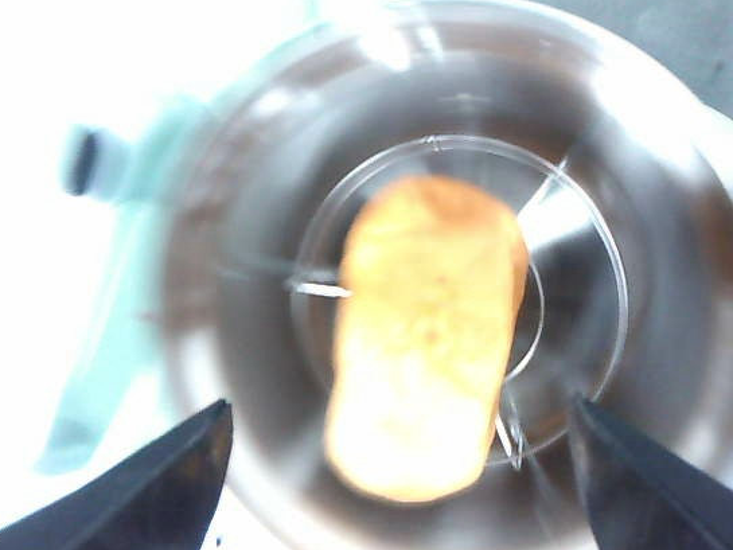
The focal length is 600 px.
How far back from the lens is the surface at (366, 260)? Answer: 6.6 inches
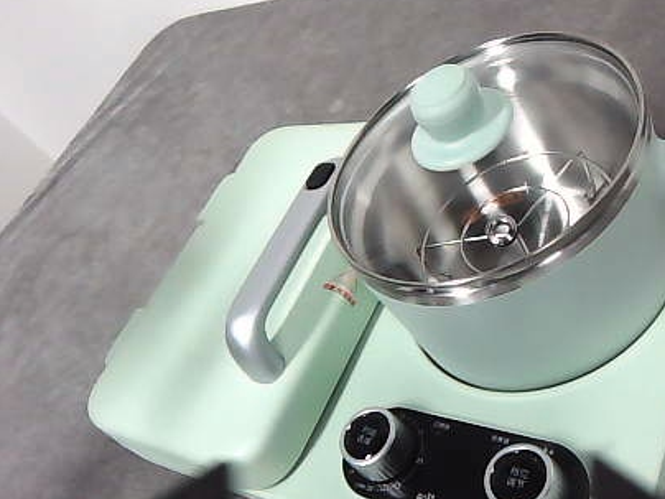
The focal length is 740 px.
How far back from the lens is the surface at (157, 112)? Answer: 36.6 inches
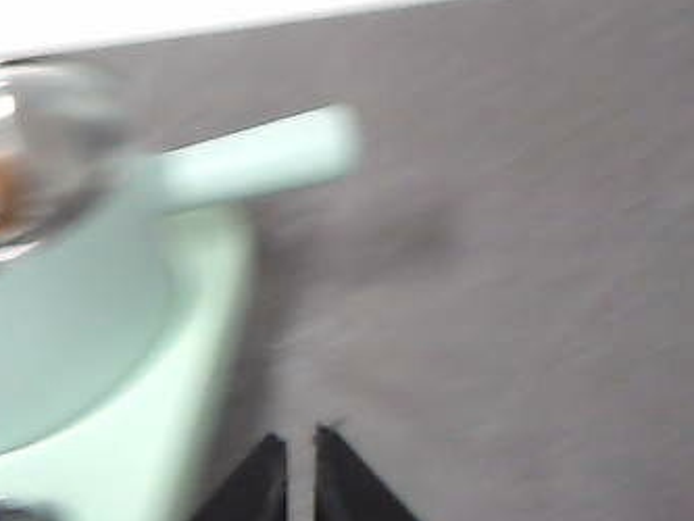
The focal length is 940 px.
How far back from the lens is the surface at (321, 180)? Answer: 15.4 inches
